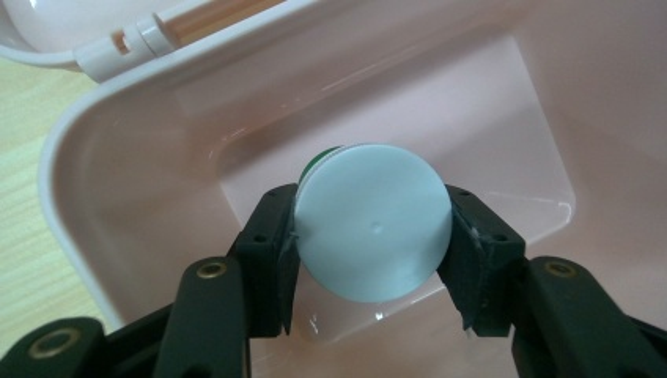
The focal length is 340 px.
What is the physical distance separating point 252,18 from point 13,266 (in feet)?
0.740

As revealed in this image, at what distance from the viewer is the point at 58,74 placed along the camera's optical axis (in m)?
0.192

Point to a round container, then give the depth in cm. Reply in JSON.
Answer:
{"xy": [375, 237], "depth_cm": 8.6}

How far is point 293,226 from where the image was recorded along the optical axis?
8.7 cm

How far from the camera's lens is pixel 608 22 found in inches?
6.31

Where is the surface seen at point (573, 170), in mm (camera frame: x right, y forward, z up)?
(155, 219, 12)

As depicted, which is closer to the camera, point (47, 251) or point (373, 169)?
point (373, 169)

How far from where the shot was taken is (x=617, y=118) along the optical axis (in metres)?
0.176

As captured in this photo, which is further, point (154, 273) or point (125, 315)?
point (154, 273)

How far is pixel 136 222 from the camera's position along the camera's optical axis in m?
0.109

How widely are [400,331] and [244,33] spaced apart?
0.668 feet

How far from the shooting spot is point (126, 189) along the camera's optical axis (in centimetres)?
10.9

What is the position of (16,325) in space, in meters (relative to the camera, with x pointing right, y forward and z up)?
(-0.191, 0.205, -0.082)

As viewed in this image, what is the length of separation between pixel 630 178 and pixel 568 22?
0.090m

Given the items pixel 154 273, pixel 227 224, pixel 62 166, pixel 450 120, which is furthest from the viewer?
pixel 450 120

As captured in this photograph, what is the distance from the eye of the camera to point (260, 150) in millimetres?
205

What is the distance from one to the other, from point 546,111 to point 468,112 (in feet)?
0.169

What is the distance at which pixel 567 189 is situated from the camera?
0.738 ft
